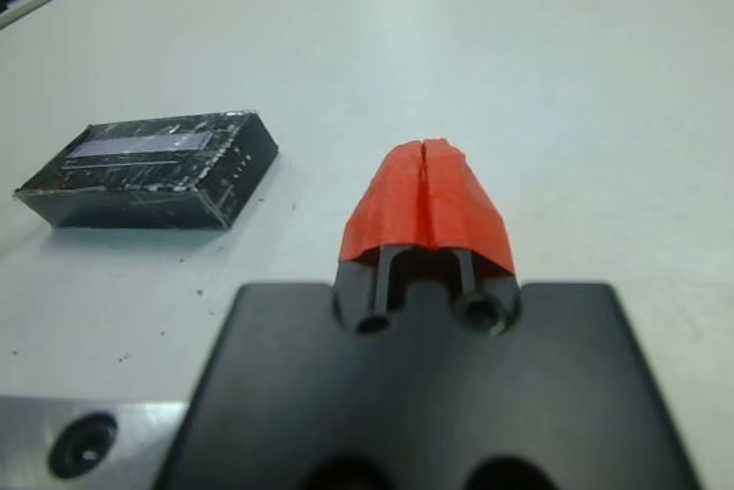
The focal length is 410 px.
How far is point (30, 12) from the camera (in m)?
0.74
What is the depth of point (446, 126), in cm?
19.3
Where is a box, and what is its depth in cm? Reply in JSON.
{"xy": [176, 172], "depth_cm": 17.2}
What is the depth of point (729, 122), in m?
0.16
